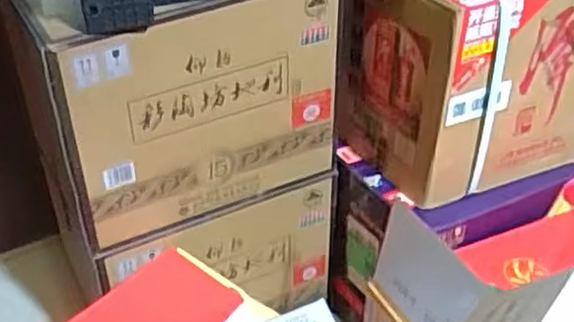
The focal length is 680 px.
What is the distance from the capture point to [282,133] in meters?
0.946

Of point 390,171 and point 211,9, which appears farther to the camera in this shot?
point 390,171

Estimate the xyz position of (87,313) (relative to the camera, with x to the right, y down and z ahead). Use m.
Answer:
(-0.264, 0.203, 0.876)

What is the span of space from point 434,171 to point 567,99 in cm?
19.5

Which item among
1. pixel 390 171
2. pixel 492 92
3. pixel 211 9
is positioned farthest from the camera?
pixel 390 171

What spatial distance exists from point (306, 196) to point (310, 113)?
0.145m

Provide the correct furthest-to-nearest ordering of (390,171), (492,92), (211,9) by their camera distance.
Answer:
(390,171) → (492,92) → (211,9)

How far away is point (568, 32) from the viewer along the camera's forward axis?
881 mm

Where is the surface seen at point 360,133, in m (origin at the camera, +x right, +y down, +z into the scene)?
(0.102, -0.040, 1.026)

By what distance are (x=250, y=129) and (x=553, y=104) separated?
38.7cm

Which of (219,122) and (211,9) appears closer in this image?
(211,9)

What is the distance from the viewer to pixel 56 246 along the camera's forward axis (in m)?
1.302

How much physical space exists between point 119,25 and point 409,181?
1.494ft

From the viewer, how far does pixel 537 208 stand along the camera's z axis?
1006 mm

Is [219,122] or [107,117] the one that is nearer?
[107,117]

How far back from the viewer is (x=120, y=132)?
2.695ft

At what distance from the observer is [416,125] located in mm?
917

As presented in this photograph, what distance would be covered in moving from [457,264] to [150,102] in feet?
1.301

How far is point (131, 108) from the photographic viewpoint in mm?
812

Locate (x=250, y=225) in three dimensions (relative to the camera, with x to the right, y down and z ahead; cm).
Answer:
(-5.8, 9.6, 101.9)

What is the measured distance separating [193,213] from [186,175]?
6.6cm

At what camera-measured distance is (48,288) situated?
1.265 metres

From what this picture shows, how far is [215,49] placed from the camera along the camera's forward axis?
2.714 ft
